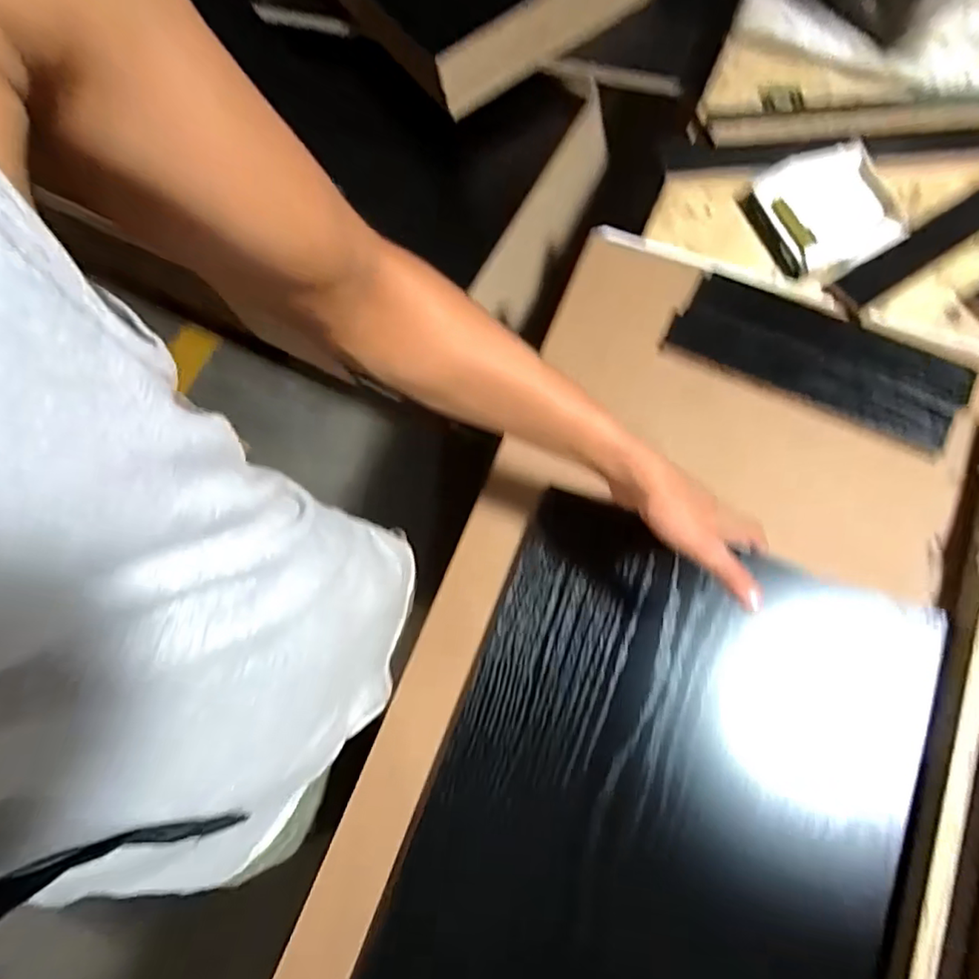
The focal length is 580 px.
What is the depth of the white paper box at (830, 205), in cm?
64.5
